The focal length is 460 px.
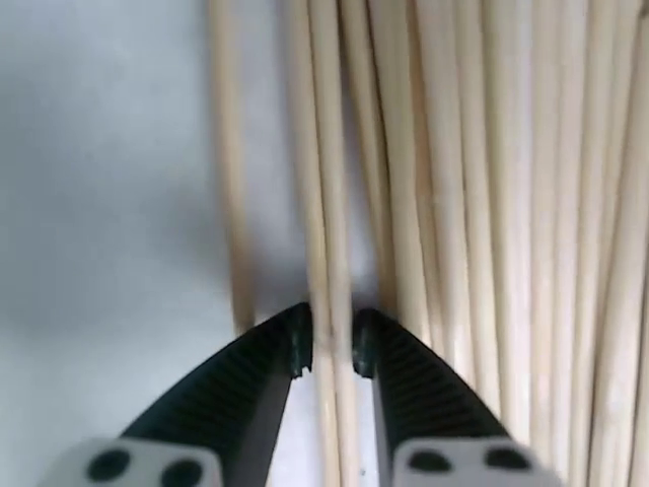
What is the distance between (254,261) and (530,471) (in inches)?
3.14

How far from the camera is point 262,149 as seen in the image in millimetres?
115

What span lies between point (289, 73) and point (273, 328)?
6.3cm

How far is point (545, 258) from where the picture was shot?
12.6 cm

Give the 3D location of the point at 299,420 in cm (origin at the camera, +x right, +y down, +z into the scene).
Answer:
(-1.0, 5.3, 13.9)

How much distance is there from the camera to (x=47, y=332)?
128mm

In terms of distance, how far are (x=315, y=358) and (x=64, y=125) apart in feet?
0.288

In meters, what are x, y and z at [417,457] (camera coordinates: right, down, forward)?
(0.014, 0.035, 0.076)

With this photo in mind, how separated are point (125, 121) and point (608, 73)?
119 millimetres

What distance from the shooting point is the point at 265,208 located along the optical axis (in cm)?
12.0

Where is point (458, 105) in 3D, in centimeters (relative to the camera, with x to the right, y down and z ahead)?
(3.1, -3.4, 11.3)

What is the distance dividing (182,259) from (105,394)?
0.049 metres

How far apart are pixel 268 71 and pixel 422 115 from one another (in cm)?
3.9

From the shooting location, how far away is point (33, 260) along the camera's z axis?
121 mm

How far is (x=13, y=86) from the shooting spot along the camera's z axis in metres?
0.108

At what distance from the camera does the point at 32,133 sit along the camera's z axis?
0.111 meters

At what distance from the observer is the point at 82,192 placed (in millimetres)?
116

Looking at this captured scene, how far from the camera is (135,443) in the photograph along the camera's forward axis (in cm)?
7.7
